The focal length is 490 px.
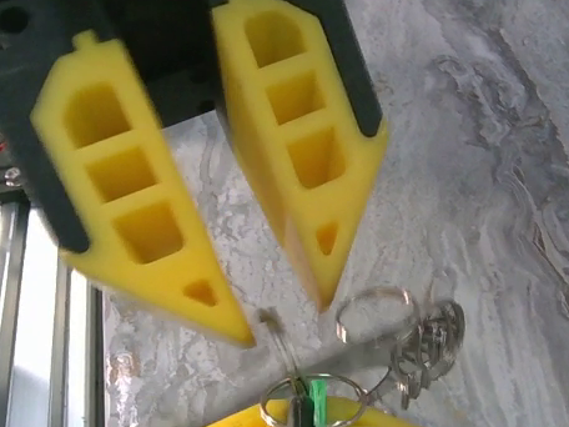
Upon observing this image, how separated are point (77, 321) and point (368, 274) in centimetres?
16.8

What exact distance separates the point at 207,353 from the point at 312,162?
0.183 metres

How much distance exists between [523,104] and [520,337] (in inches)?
7.46

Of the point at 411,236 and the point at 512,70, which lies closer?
the point at 411,236

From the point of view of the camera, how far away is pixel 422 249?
0.946ft

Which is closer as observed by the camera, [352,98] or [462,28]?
[352,98]

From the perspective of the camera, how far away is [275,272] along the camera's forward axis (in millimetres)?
285

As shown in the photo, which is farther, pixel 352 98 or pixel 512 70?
pixel 512 70

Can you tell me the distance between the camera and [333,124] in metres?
0.097

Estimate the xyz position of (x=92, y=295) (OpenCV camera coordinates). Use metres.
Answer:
(-0.112, 0.048, 0.284)

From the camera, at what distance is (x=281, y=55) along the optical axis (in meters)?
0.104

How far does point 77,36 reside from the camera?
0.311ft

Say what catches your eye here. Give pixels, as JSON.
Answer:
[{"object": "keyring", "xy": [422, 341]}]

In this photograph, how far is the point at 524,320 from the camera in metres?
0.257

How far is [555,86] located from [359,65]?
0.338 meters

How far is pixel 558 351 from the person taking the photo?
0.805ft

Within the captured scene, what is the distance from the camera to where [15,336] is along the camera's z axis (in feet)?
0.889

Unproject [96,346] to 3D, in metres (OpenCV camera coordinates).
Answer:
(-0.103, 0.073, 0.265)
